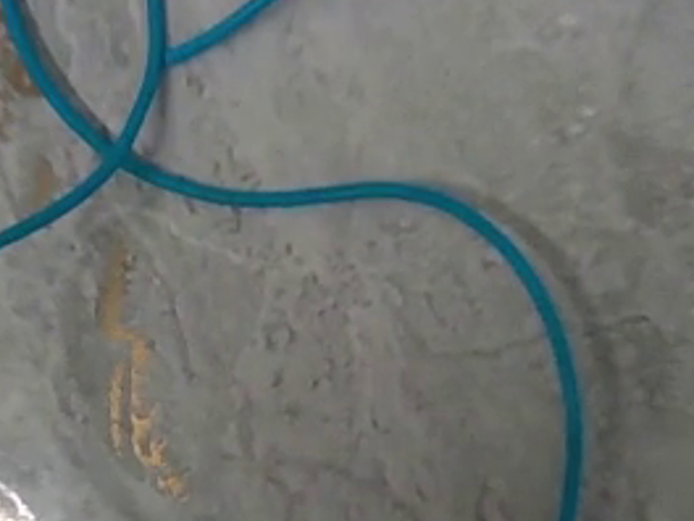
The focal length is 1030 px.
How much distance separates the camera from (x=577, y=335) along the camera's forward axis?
120 mm

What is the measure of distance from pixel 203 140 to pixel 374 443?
0.043 meters

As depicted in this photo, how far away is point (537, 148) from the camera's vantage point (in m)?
0.123

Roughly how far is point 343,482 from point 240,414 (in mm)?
15

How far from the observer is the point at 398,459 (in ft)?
0.400

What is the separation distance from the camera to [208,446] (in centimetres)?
12.6

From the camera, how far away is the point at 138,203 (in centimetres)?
13.1

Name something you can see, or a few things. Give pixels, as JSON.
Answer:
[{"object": "blue cable", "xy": [571, 443]}]

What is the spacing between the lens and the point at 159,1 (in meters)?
0.133

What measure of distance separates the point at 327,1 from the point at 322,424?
5.1 cm

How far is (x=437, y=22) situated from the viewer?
0.127 meters

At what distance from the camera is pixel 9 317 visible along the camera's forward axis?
133 mm

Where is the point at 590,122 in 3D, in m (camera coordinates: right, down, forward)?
(0.028, -0.016, 0.122)

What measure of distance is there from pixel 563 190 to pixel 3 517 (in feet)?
0.267

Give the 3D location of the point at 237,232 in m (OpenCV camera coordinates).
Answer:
(-0.014, -0.003, 0.128)
